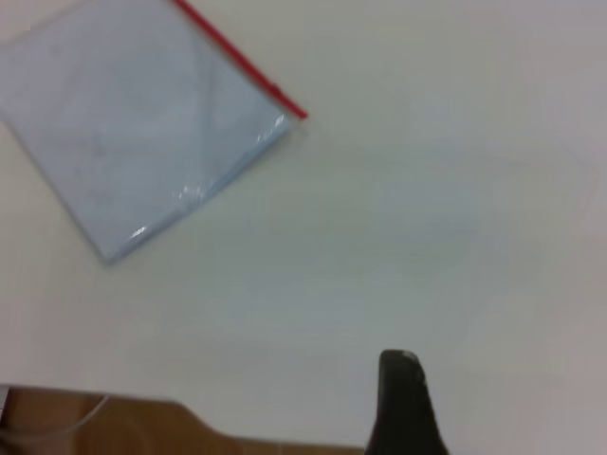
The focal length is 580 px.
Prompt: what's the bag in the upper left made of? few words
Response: clear plastic

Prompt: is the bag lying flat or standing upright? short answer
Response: lying flat

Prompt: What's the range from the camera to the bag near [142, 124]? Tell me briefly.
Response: 23.2in or so.

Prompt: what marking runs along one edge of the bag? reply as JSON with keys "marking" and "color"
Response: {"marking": "stripe", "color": "red"}

